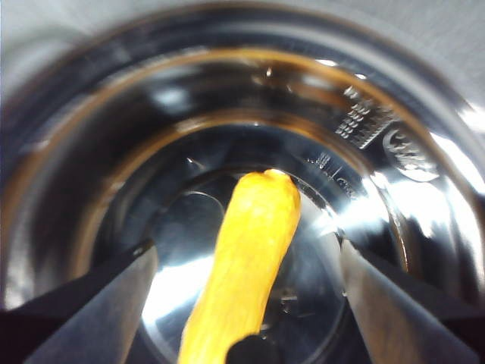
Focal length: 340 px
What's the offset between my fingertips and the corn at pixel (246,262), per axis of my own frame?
0.1 centimeters left, 2.2 centimeters down and 2.2 centimeters forward to reach the corn at pixel (246,262).
